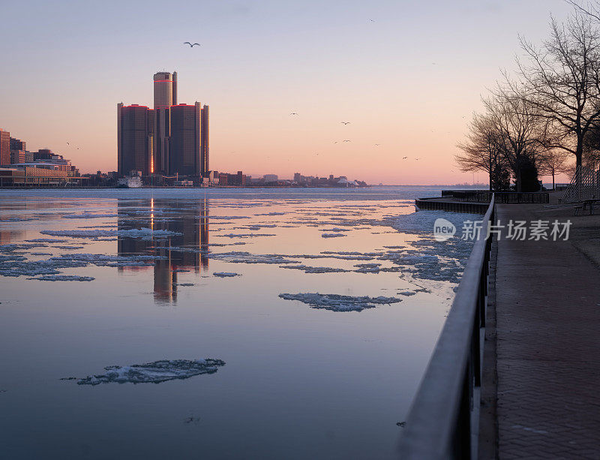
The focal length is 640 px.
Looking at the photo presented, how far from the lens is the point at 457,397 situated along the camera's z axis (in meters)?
2.20

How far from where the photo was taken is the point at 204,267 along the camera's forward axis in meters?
19.8

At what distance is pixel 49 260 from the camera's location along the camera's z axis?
20.9m

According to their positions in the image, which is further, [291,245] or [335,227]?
[335,227]

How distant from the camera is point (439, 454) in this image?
165cm

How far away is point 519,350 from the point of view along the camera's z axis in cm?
717

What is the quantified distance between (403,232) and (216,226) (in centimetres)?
1139

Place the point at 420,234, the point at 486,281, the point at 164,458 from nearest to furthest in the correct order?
1. the point at 164,458
2. the point at 486,281
3. the point at 420,234

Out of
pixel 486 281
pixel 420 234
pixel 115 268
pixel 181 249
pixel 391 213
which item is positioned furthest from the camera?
pixel 391 213

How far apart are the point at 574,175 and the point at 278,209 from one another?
3050cm

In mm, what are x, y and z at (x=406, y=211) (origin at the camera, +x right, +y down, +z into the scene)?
(10656, -1883, 64312)

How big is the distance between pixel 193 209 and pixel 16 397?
5862cm

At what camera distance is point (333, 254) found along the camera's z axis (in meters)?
23.1

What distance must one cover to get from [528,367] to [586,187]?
4222 cm

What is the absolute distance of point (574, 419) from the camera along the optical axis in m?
4.96

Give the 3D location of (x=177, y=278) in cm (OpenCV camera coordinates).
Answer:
(-337, 132, 1758)

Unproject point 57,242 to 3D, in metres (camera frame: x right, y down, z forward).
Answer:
(-10.39, 0.51, 27.42)

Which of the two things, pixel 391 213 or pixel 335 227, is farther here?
pixel 391 213

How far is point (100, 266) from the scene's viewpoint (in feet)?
65.7

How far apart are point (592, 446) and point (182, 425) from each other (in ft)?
14.1

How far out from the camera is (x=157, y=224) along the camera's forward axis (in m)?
40.2

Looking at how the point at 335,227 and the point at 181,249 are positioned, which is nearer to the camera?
the point at 181,249

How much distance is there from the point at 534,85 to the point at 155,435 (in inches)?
1281
